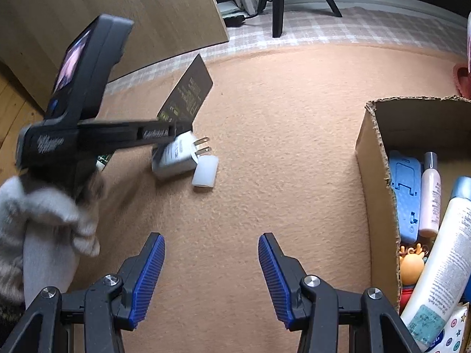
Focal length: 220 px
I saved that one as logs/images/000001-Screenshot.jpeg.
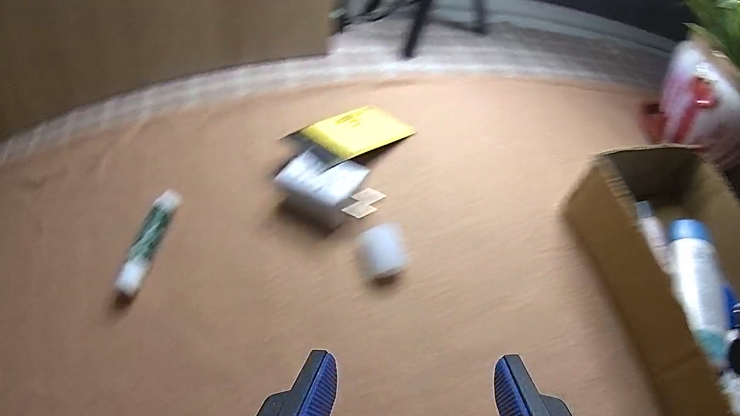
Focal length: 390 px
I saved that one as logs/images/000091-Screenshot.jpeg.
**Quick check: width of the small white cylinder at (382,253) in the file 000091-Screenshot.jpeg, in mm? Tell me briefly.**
Somewhere near 31 mm.

